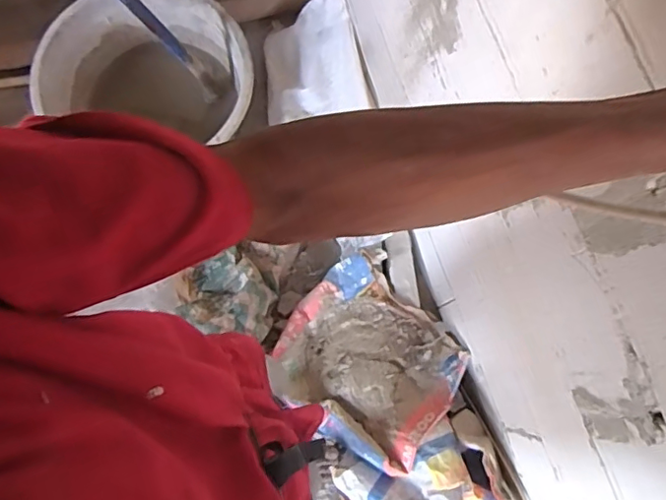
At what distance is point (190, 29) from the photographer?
5.149ft

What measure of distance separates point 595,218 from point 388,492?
2.913ft

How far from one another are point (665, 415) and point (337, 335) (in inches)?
33.66

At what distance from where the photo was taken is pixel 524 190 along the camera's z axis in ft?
0.949

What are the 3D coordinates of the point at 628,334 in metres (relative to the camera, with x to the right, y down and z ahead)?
(0.340, 0.097, 0.635)

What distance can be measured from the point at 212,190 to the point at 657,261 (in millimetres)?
464

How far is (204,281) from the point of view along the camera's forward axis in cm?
145.6

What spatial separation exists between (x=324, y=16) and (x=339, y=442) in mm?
1110

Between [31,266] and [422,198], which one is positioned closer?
[31,266]

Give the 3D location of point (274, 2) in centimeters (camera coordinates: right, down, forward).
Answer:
(-17.6, -74.4, 165.6)

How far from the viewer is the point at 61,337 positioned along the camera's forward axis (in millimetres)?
250

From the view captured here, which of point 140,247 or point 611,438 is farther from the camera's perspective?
point 611,438

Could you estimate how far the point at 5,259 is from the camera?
213mm

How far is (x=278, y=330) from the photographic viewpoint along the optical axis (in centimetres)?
143.1

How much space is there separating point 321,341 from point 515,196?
112.6cm

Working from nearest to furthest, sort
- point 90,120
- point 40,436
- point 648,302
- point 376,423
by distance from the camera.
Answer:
point 40,436 < point 90,120 < point 648,302 < point 376,423

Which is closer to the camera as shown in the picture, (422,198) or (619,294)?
(422,198)

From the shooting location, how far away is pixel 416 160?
28.6cm

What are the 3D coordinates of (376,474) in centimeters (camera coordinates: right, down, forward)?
(10.3, 52.7, 129.0)

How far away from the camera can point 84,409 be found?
24.9 cm

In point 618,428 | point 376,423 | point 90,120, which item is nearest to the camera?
point 90,120

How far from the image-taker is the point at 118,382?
0.944 ft
